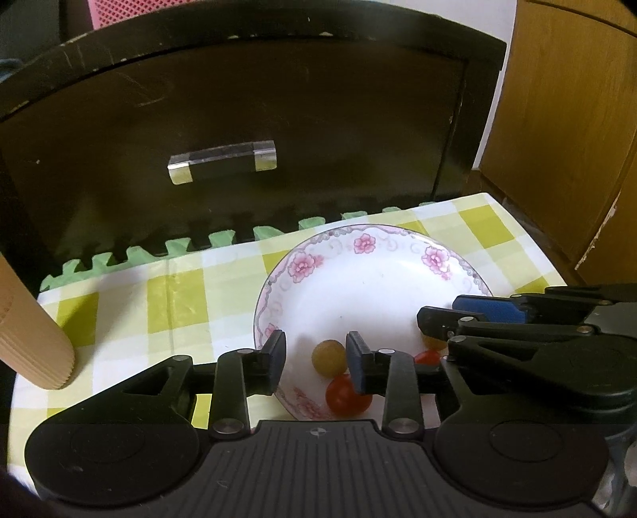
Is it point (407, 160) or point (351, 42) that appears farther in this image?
point (407, 160)

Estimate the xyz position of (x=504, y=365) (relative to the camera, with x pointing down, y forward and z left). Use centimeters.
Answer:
(3.0, 7.5, -5.7)

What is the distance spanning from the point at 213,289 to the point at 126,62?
20.5 cm

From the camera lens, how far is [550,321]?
13.1 cm

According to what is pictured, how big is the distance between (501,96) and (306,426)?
949 mm

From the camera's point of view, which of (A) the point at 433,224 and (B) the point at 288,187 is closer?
(B) the point at 288,187

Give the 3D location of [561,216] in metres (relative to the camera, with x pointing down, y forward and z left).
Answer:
(-0.130, 0.545, -0.604)

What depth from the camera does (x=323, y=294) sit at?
236mm

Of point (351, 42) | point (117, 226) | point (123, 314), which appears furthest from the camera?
point (117, 226)

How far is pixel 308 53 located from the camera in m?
0.186

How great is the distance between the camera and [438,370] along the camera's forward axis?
0.094 metres

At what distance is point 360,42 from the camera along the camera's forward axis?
0.185 m

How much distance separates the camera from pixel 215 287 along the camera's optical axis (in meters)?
0.247

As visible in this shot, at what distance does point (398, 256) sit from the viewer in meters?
0.255

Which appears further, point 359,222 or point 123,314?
point 359,222

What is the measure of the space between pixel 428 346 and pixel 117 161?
0.979ft

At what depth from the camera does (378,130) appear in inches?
9.92

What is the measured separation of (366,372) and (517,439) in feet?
0.217

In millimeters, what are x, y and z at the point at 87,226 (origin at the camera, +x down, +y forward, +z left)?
(-43, 234, 234)

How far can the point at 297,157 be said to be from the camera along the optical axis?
0.832 ft

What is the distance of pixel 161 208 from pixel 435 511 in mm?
291

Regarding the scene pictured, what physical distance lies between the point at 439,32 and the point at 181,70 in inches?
8.49

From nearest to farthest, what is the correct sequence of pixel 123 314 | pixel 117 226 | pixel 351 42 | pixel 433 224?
pixel 351 42, pixel 123 314, pixel 117 226, pixel 433 224
